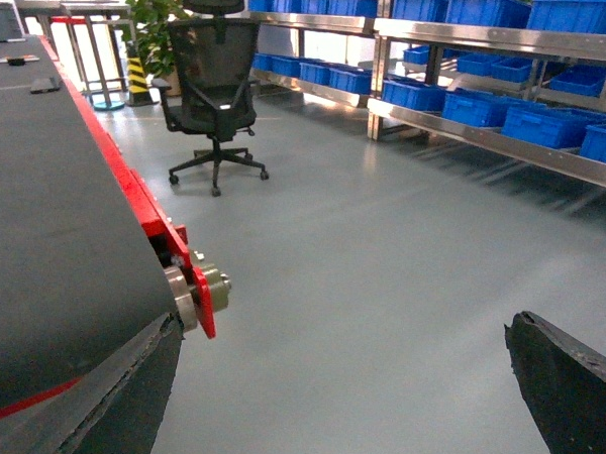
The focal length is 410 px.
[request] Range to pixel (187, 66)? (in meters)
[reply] 2.14
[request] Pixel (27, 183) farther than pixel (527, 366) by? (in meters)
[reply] 0.62
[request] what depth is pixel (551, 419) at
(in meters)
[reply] 0.09
